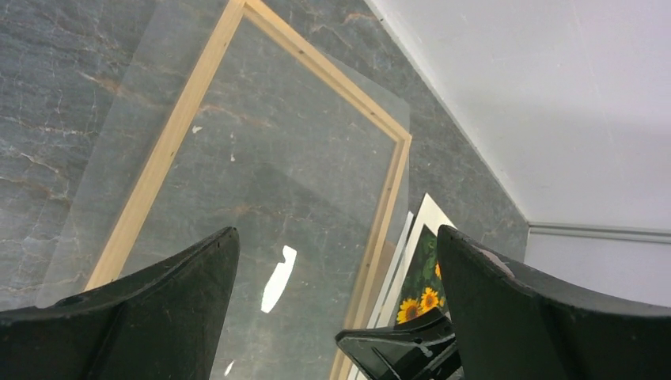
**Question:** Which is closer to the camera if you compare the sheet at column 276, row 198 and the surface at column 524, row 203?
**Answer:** The nearer to the camera, of the sheet at column 276, row 198 and the surface at column 524, row 203, is the sheet at column 276, row 198.

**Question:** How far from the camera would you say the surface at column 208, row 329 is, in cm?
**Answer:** Measured from the camera, the surface at column 208, row 329 is 11.3 centimeters away.

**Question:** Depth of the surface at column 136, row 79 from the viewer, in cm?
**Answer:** From the viewpoint of this photo, the surface at column 136, row 79 is 30.9 centimeters away.

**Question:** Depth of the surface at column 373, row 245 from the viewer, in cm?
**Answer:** The distance from the camera to the surface at column 373, row 245 is 52.5 centimeters.

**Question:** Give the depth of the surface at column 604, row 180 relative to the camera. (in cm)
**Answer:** The distance from the camera to the surface at column 604, row 180 is 73.0 centimeters.

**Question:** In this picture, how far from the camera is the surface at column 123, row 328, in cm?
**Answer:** Relative to the camera, the surface at column 123, row 328 sits at a depth of 6.9 centimeters.

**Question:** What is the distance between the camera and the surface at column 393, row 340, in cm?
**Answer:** The estimated depth of the surface at column 393, row 340 from the camera is 33.7 centimeters.

